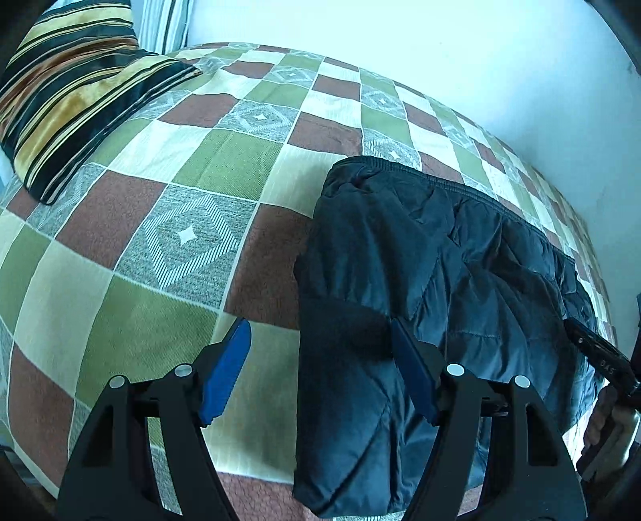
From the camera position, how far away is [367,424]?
0.299 ft

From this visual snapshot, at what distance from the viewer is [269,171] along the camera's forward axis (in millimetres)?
242

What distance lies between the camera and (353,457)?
82 millimetres

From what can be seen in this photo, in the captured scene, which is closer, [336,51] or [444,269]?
[444,269]

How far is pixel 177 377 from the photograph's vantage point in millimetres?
66

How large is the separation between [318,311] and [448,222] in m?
0.150

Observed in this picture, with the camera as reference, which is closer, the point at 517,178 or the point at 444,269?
the point at 444,269

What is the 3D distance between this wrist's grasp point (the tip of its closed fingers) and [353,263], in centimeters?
3.7

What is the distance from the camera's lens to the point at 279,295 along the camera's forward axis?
0.580 feet

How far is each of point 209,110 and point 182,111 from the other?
4.4 cm

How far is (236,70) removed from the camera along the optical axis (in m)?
0.376

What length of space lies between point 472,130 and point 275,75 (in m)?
0.532

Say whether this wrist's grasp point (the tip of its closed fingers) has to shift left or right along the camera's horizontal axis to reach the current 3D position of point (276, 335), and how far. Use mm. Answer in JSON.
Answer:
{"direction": "left", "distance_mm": 30}

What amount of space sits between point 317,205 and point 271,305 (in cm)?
7.9

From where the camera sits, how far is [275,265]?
18.8cm

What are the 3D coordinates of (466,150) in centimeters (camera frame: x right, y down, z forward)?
(31.6, -23.5, 43.2)

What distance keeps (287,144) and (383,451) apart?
30.4cm

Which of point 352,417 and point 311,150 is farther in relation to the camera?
point 311,150

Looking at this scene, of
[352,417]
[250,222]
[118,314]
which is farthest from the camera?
[250,222]

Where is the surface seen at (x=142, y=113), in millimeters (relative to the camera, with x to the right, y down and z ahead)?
(-269, -219, 249)

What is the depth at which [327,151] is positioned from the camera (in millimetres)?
286

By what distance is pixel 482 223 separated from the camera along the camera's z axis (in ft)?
0.712

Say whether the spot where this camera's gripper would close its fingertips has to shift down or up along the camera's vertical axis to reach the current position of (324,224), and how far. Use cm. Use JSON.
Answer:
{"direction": "up", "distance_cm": 5.7}

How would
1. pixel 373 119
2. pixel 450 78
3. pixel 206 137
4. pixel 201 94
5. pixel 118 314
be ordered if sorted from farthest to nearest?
pixel 450 78 → pixel 373 119 → pixel 201 94 → pixel 206 137 → pixel 118 314

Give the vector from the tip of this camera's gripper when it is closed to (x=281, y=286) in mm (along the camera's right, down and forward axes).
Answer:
(-29, -14, 50)

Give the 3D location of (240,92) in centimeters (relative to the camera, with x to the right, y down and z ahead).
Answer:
(-13.4, -27.6, 32.6)

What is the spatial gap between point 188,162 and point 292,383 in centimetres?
23.6
